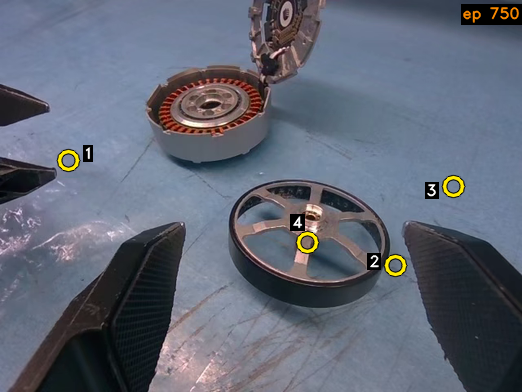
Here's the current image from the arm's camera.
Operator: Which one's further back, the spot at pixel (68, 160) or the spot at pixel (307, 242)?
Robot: the spot at pixel (68, 160)
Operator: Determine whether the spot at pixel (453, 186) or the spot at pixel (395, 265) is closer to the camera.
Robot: the spot at pixel (395, 265)
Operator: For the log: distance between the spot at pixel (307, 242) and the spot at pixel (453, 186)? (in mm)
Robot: around 114 mm
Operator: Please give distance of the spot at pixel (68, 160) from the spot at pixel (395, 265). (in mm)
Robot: around 235 mm
